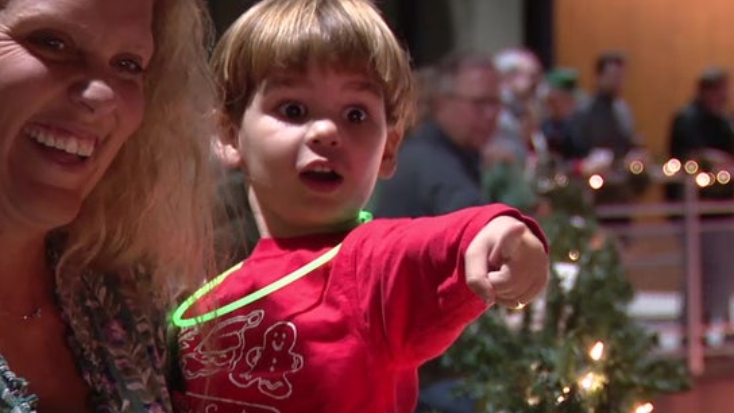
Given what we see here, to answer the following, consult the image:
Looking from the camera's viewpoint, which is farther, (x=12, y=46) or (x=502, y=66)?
(x=502, y=66)

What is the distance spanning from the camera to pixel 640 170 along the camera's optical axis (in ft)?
27.8

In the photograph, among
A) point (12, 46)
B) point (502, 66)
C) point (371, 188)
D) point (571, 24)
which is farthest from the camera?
point (571, 24)

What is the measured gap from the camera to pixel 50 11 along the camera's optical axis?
1.76 m

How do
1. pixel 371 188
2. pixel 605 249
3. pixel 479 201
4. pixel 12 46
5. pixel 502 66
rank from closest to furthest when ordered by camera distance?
1. pixel 12 46
2. pixel 371 188
3. pixel 605 249
4. pixel 479 201
5. pixel 502 66

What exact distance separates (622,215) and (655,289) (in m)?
0.46

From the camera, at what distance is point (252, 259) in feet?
7.62

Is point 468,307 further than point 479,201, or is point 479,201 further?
point 479,201

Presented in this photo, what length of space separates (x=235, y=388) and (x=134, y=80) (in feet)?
1.55

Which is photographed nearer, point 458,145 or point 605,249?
point 605,249

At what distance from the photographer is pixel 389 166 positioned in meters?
2.44

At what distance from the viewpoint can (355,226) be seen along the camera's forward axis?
7.66 feet

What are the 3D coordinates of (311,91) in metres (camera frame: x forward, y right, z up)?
(2.27, -0.08, 0.16)

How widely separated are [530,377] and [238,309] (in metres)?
1.09

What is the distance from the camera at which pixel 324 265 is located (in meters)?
2.22

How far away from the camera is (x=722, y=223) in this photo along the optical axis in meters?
8.75

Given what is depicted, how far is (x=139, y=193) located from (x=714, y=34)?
44.4ft

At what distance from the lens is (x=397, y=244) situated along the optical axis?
2.11 metres

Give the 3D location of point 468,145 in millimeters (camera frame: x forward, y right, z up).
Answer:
(5826, 363, 219)

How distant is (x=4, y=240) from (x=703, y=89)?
9494mm

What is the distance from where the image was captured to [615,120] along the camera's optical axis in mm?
10806

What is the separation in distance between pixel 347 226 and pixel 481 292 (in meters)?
0.46

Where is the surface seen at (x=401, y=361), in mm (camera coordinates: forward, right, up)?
(2151, 45, -203)
